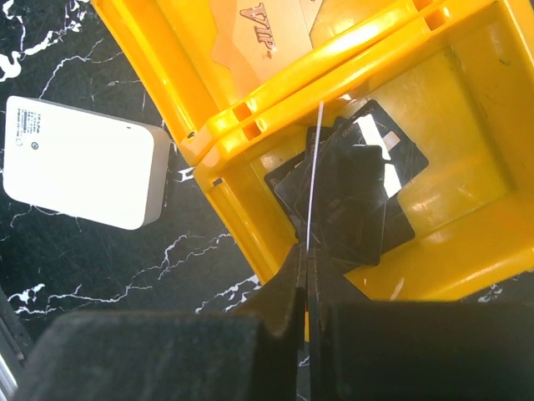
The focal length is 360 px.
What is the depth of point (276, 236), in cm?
22.5
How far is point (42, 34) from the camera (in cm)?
24.5
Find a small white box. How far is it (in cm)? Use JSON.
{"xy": [85, 158], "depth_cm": 23.4}
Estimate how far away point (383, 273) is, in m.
0.221
